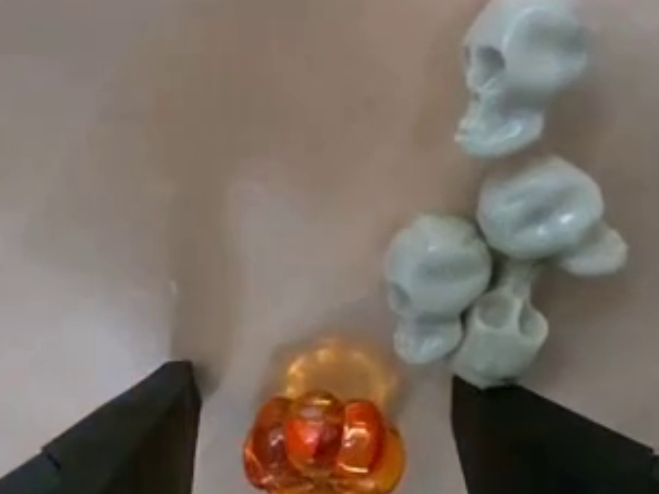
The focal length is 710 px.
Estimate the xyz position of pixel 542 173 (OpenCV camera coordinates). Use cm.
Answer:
(2.4, -0.8, 8.3)

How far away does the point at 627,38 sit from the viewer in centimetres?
7.9

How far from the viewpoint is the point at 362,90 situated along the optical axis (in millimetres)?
81

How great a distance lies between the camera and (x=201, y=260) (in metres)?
0.090

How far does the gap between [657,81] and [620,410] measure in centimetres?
4.8

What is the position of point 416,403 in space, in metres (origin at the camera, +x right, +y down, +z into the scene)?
(0.012, 0.023, 0.102)

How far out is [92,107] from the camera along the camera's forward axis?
0.080 m

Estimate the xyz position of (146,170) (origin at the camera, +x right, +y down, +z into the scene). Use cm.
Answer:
(-2.2, -0.9, 8.4)

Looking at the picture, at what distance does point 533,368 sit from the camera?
10.0 cm

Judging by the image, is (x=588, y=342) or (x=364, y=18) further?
(x=588, y=342)

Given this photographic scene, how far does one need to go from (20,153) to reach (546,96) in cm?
6.1

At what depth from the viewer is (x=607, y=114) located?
8.3cm

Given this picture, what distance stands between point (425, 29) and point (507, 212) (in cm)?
2.3

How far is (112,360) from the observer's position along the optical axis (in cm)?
9.7

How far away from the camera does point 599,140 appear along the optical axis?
0.275ft

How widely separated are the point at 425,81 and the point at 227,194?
2.7 cm

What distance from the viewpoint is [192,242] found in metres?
0.089

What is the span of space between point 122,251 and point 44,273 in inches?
0.45

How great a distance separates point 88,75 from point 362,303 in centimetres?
4.4
